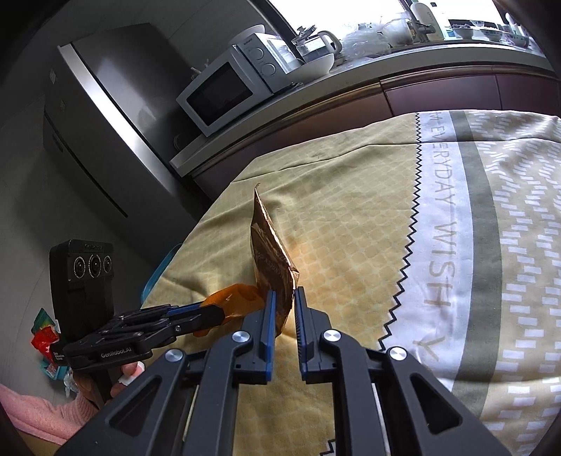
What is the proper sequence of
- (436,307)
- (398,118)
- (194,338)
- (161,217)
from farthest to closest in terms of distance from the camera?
1. (161,217)
2. (398,118)
3. (194,338)
4. (436,307)

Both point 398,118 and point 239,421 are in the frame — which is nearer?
point 239,421

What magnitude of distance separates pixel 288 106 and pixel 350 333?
0.533 metres

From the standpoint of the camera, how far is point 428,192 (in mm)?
152

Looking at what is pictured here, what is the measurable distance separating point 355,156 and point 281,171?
13.4 cm

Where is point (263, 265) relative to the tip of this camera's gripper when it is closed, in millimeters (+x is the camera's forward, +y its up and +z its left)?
(18, 21, 14)

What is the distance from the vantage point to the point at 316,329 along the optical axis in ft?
0.279

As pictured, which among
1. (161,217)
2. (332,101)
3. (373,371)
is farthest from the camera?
(161,217)

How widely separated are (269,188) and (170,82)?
3.152 ft

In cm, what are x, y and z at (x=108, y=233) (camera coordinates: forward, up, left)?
(120.4, 7.4, 127.9)

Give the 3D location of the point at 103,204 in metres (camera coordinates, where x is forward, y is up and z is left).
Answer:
(0.951, 0.236, 1.076)

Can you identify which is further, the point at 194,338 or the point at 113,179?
the point at 113,179

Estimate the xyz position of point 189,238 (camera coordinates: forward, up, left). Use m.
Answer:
(0.367, 0.009, 0.168)

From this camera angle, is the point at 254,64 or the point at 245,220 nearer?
the point at 245,220

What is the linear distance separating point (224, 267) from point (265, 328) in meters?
0.170

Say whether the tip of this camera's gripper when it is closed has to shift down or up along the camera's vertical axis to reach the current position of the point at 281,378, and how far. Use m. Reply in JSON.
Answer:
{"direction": "down", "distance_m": 0.053}

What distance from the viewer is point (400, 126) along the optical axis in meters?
0.223

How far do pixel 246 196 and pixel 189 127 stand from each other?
74.7 centimetres

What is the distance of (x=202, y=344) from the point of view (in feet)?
0.588

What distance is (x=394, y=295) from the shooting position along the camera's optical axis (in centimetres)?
12.0

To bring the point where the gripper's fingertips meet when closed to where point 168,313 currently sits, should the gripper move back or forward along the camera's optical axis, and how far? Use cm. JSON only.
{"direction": "forward", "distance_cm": 3.6}

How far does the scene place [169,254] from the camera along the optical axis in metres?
0.555

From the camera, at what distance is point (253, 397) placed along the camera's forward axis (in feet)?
0.399

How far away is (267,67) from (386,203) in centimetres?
68.2

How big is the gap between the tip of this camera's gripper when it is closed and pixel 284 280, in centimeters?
1.4

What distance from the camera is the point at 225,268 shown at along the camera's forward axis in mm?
243

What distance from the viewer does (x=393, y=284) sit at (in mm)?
126
